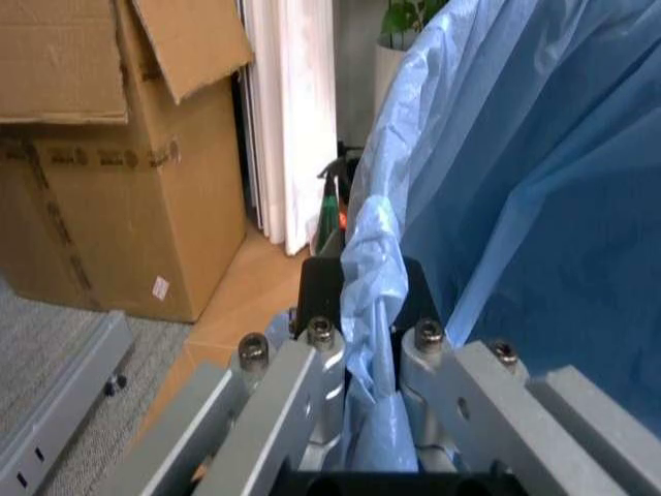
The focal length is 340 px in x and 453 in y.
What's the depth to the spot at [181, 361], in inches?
28.2 inches
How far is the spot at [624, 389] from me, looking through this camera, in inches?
7.9 inches
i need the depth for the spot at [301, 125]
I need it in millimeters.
864 millimeters
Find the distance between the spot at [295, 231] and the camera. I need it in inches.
36.8 inches
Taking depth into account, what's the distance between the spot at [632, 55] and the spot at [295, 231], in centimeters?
82.3 centimeters
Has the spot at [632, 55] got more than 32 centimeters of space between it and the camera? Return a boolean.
false
